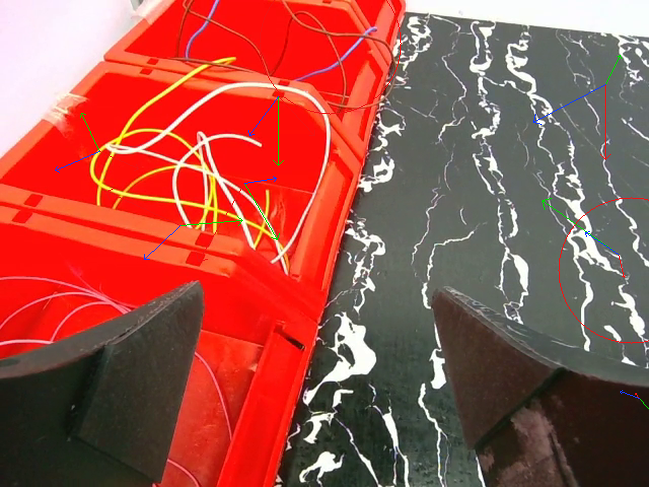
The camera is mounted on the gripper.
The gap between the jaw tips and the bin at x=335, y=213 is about 10.1 centimetres.
